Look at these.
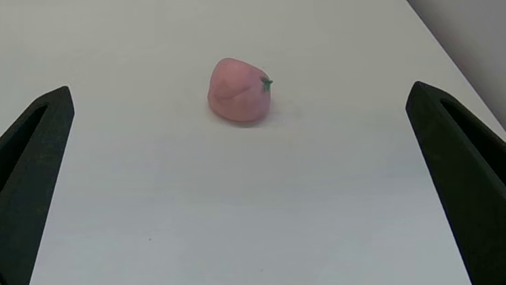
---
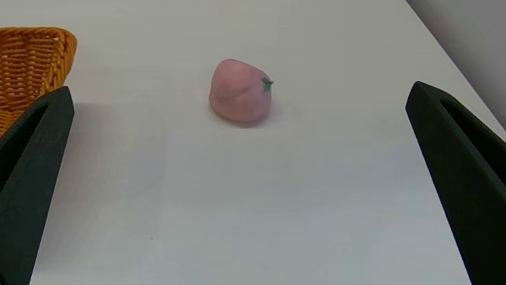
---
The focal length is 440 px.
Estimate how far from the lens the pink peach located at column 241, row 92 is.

The camera is 37.5 cm from the pink peach located at column 241, row 92.

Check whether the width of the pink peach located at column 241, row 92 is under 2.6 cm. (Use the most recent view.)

No.

